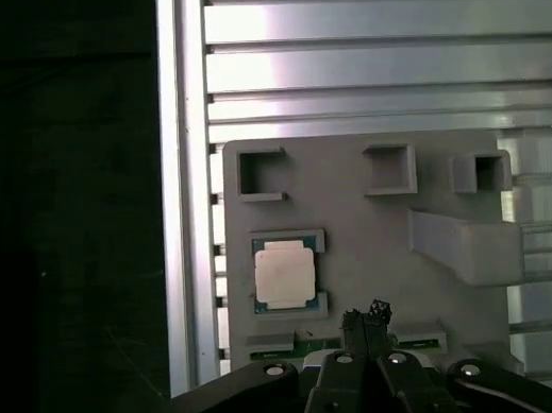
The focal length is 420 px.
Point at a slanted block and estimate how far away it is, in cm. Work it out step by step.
Pixel: (465, 244)
Edges: (461, 279), (468, 222)
Size in pixels = √((468 − 461)² + (279 − 222)²) = 57 px
Physical size ≈ 2.7 cm
Distance = focal length × physical size / size in pixels = 420 × 2.7 / 57 = 19.9 cm
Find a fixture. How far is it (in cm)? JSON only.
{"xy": [361, 212], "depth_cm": 32.9}
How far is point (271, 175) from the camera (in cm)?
32.8
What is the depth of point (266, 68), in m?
0.338
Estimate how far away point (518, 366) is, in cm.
30.9
